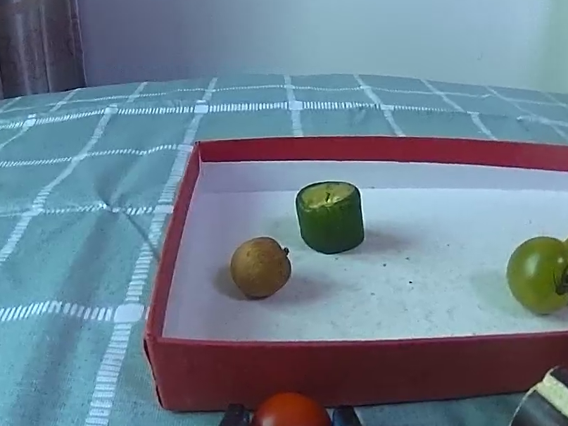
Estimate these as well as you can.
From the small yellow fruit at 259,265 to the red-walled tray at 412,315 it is 69 mm.
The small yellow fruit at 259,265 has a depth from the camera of 222 mm.
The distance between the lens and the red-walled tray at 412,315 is 223 mm.
